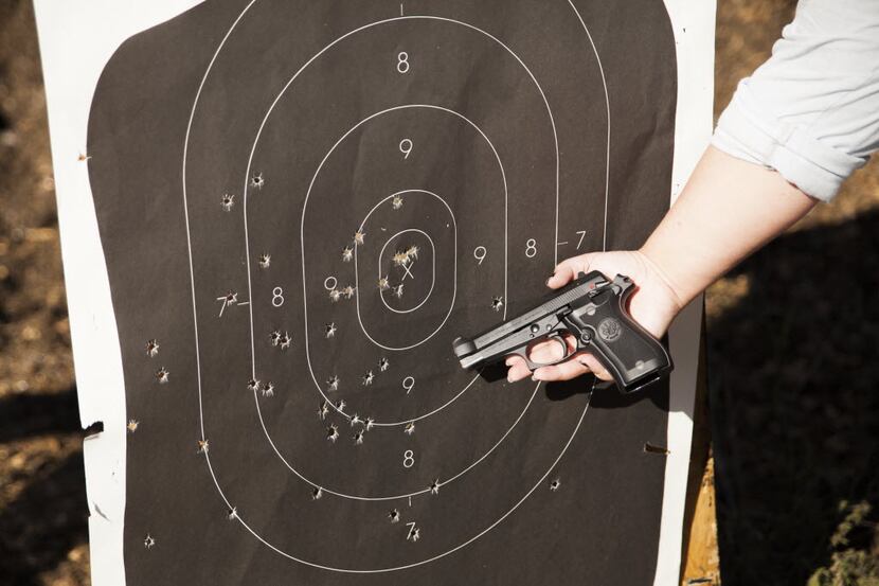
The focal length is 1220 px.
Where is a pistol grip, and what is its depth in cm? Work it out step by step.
Location: (620, 341)
Endpoints: (589, 306), (653, 379)
Size in the image = √((653 - 589)² + (379 - 306)²) = 97 px
Real size ≈ 8.6 cm
Depth = focal length · real size / size in the image = 1220 · 8.6 / 97 = 108.2 cm
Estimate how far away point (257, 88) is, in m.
0.960
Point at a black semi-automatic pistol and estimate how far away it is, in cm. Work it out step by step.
Location: (586, 326)
Endpoints: (456, 339), (666, 350)
Size in the image = √((666 - 456)² + (350 - 339)²) = 210 px
Real size ≈ 18.6 cm
Depth = focal length · real size / size in the image = 1220 · 18.6 / 210 = 108.1 cm
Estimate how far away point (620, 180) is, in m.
1.147
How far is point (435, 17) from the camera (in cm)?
101.9
